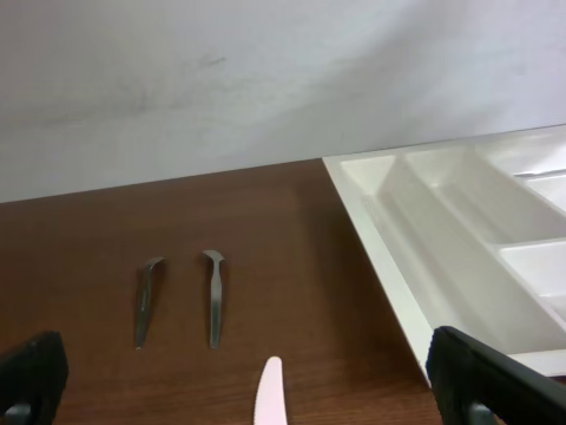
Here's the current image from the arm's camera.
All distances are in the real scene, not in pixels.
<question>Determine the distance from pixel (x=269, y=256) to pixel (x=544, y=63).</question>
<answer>Approximately 0.517m</answer>
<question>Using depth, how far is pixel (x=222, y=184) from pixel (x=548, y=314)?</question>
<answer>Approximately 0.428m</answer>
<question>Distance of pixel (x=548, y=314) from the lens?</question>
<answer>Approximately 0.260m</answer>
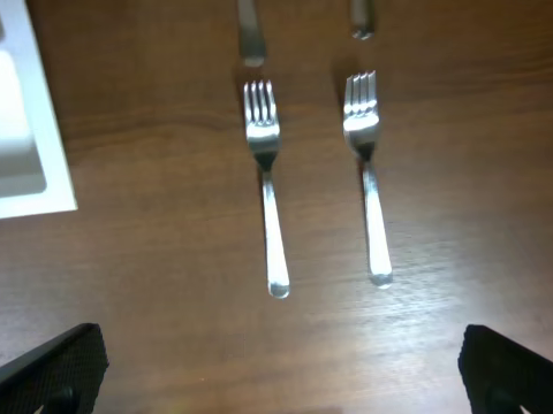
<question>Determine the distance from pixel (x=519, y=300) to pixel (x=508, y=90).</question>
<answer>Approximately 0.196m</answer>
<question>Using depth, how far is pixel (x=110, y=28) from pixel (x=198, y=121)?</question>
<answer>Approximately 0.096m</answer>
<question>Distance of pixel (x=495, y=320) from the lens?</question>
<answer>Approximately 0.357m</answer>
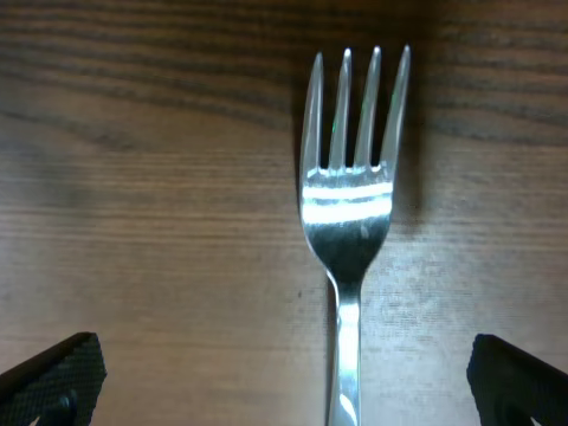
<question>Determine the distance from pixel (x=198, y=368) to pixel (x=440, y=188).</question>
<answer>Approximately 0.107m</answer>
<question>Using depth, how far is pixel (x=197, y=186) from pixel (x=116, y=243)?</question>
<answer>Approximately 0.034m</answer>
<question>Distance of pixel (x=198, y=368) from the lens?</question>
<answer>Approximately 0.145m</answer>
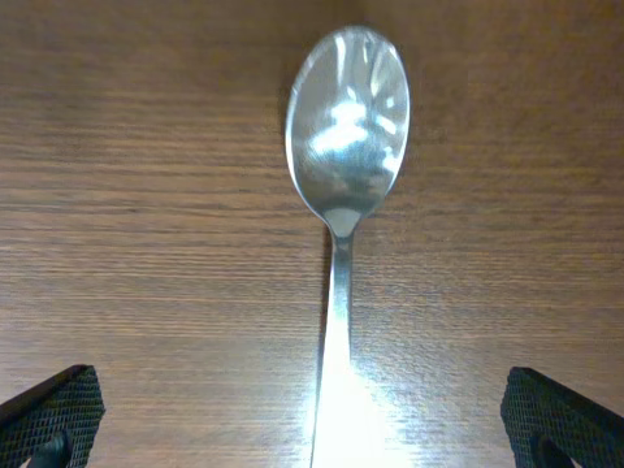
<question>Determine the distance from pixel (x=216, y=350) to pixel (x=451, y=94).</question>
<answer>Approximately 0.133m</answer>
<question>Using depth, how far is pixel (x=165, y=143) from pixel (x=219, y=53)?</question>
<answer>Approximately 0.037m</answer>
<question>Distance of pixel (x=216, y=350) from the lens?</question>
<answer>Approximately 0.167m</answer>
